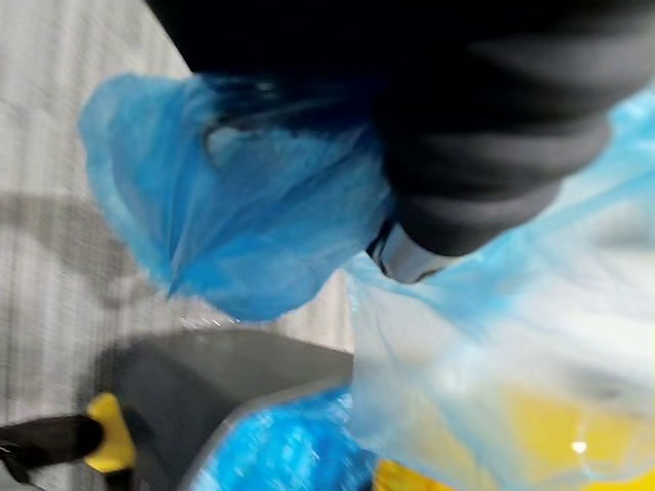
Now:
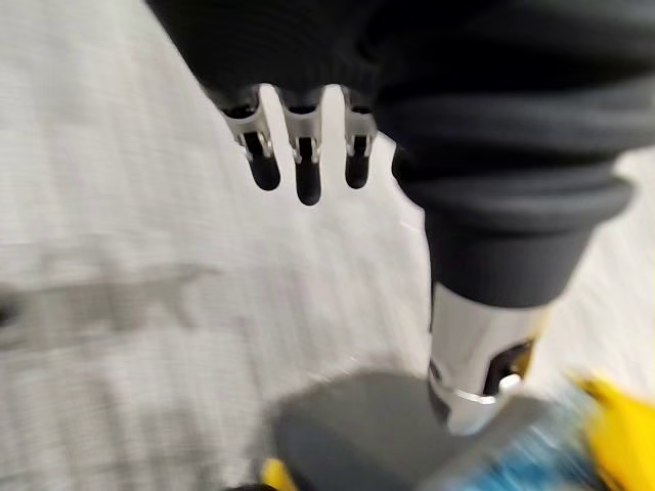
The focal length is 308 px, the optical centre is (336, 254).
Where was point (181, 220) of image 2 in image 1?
[76, 108]
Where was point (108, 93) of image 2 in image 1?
out of view
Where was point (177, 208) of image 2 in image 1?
[75, 92]
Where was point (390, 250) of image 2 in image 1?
hidden
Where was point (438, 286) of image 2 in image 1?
on the gripper
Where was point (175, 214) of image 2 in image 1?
[70, 98]
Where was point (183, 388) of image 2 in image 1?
[20, 294]
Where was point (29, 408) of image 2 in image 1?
out of view
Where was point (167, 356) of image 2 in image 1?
[9, 253]
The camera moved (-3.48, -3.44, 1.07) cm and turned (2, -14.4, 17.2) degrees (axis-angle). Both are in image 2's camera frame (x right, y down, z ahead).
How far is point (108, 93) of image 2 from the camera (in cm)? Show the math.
Same point in image 1: out of view, so can't triangulate
Depth: about 50.3 cm
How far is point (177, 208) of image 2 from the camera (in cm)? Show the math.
Same point in image 1: (75, 92)
Lens distortion: small
Without the rotation = (75, 92) rotated by (-2, 14.4, -17.2) degrees = (162, 189)
Parallax in y = 189 - 208 = -19 px
Pixels from centre = 189 - 254 = -65 px
Depth = (focal length * move down - pixels from centre * move ahead) / parallax = (308 * (-3.44) - (-65) * 1.07) / (-19) = (-1059.52 - (-69.55)) / (-19) = -989.97 / (-19) = 52.1 cm
